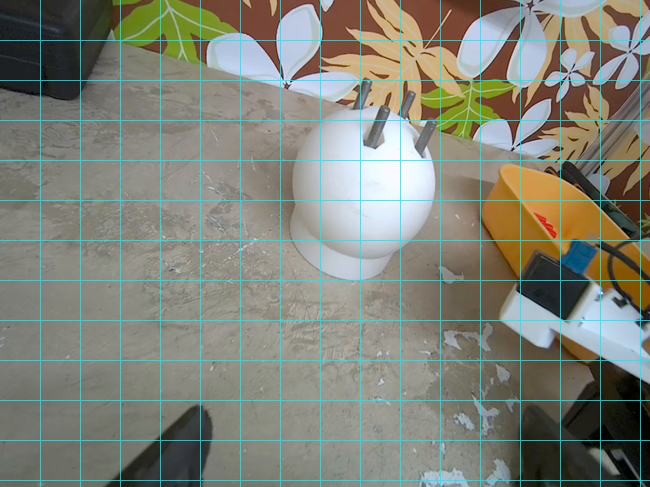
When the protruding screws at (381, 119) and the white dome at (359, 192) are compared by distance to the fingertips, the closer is the white dome.
